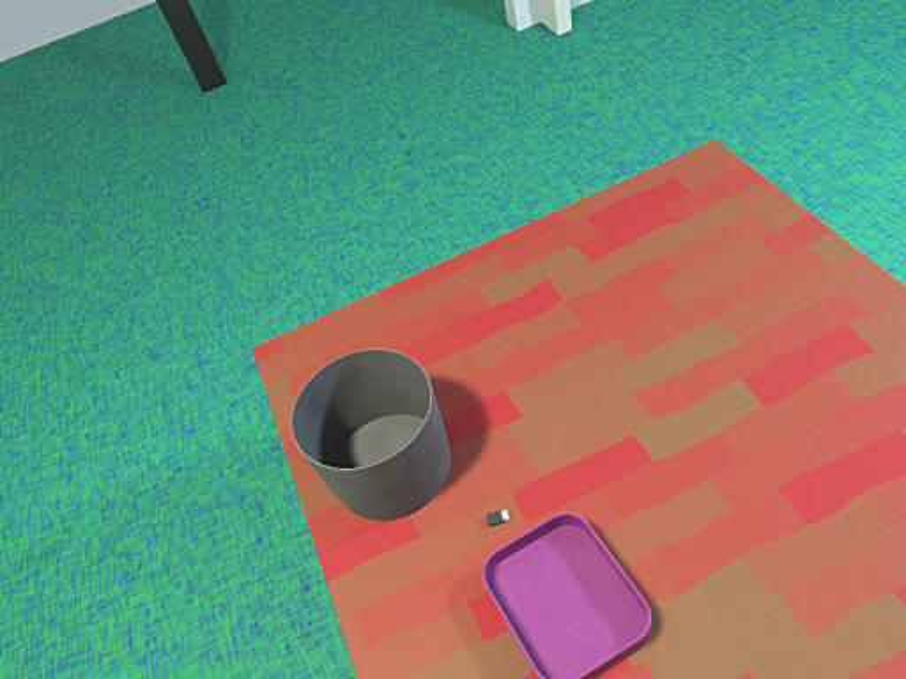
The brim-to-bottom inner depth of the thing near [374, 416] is 0.161 meters.
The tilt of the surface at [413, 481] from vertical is 3 degrees.
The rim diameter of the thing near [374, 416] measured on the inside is 0.202 meters.
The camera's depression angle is 48 degrees.
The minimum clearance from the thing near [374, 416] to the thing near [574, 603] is 0.139 meters.
